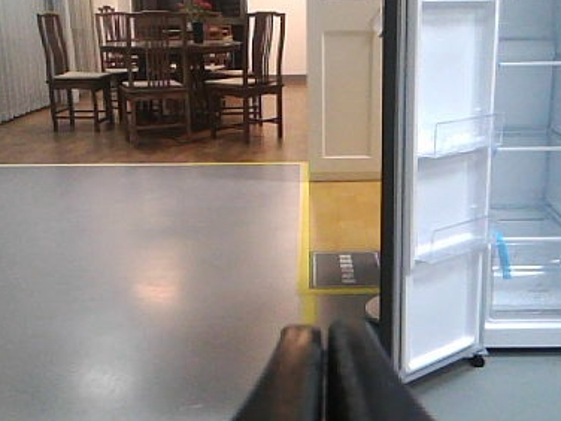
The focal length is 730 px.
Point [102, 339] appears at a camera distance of 94.2 inches.
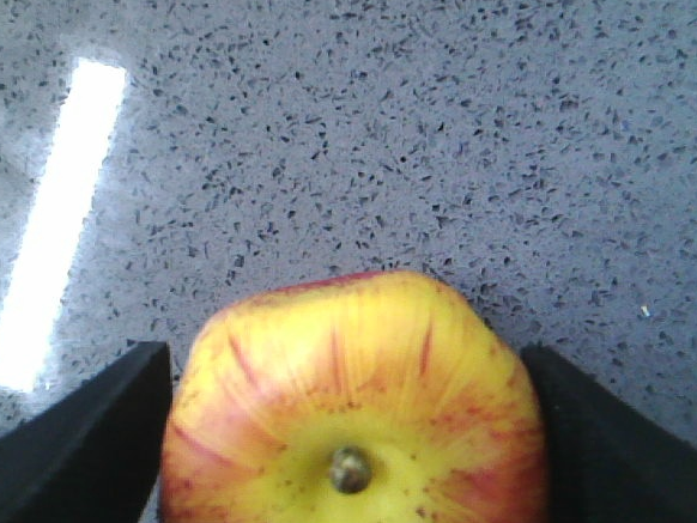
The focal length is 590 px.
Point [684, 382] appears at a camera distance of 6.2 inches.
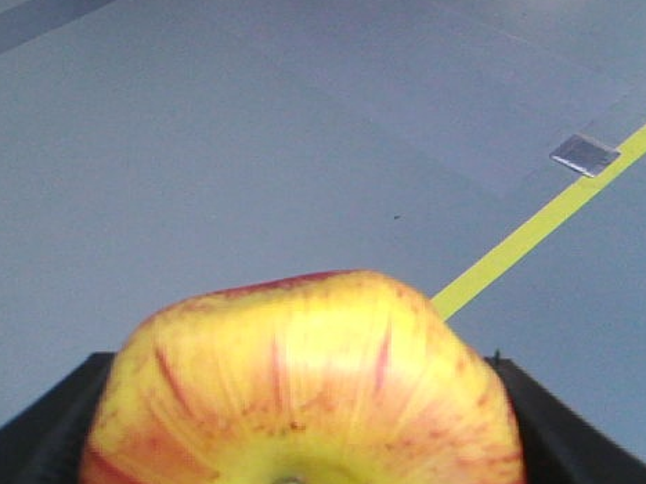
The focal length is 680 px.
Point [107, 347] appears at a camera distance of 54.6 inches.
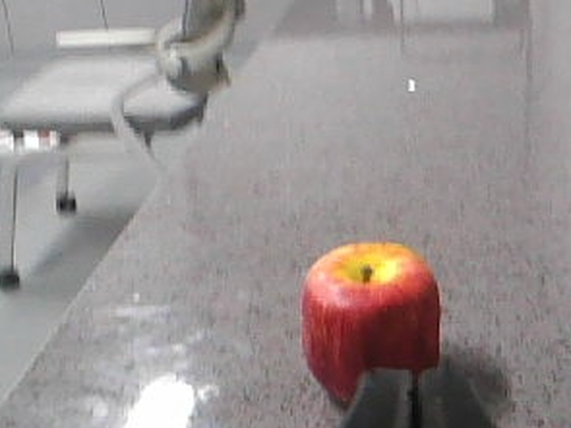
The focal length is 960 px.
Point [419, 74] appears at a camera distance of 38.2 inches.
